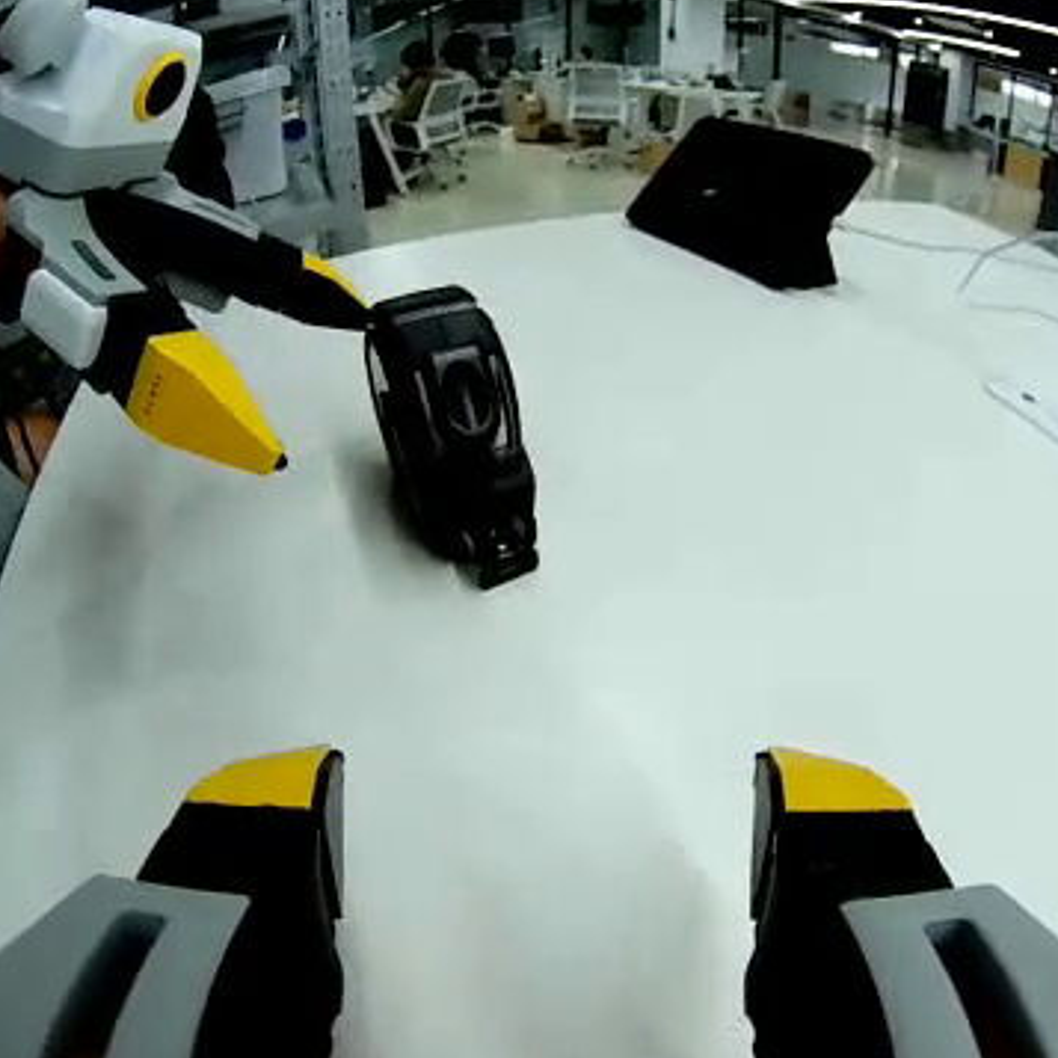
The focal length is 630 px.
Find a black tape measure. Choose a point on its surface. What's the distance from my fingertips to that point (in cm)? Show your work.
Where the fingertips would meet: at (568, 730), depth ≈ 12.5 cm
Black tape measure: at (434, 351), depth ≈ 21.9 cm
Forward = object depth - fingertip depth = 21.9 - 12.5 = 9.4 cm
Right of the fingertips ≈ -4.5 cm
Down from the fingertips ≈ -9.5 cm
Distance = √(forward² + right² + down²) = √(9.4² + (-4.5)² + (-9.5)²) = 14.1 cm
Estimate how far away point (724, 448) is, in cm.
29.2
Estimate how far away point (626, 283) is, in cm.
47.4
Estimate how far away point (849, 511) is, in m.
0.253
